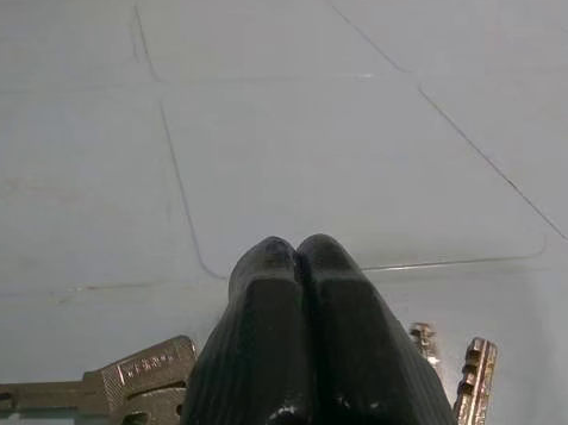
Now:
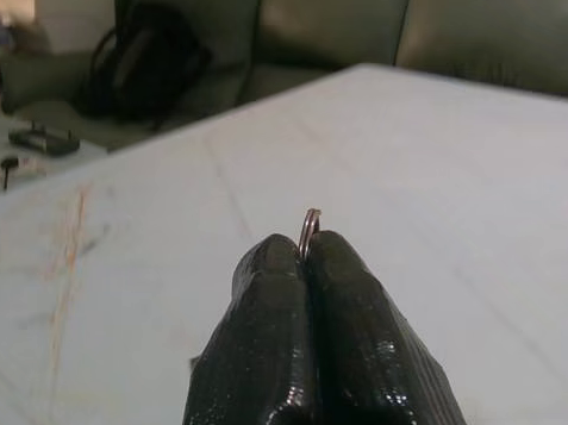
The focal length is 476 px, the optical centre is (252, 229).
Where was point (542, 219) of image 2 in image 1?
[546, 27]
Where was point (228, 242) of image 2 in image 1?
[116, 62]
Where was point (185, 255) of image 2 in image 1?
[52, 79]
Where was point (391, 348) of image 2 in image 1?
on the gripper
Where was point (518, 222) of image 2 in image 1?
[514, 30]
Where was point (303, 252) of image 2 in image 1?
on the gripper
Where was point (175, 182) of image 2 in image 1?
out of view
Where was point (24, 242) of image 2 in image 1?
out of view
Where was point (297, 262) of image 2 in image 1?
on the gripper
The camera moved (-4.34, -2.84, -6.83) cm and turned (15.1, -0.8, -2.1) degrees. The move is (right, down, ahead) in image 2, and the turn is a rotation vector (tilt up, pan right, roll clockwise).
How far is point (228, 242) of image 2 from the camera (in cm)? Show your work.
Match in image 1: (116, 62)
Lens distortion: small
With the camera's turn undone = (116, 62) rotated by (-15.1, 0.8, 2.1) degrees = (134, 190)
Disparity in x = 134 - 228 = -94 px
Pixels from centre = 134 - 252 = -118 px
Depth = (focal length × move right - pixels from centre × move ahead) / disparity = (476 × (-4.34) - (-118) × (-6.83)) / (-94) = (-2065.84 - 805.94) / (-94) = -2871.78 / (-94) = 30.6 cm
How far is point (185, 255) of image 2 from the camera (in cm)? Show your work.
Match in image 1: (52, 79)
Lens distortion: small
With the camera's turn undone = (52, 79) rotated by (-15.1, 0.8, 2.1) degrees = (72, 203)
Disparity in x = 72 - 185 = -113 px
Pixels from centre = 72 - 252 = -180 px
Depth = (focal length × move right - pixels from centre × move ahead) / disparity = (476 × (-4.34) - (-180) × (-6.83)) / (-113) = (-2065.84 - 1229.4) / (-113) = -3295.24 / (-113) = 29.2 cm
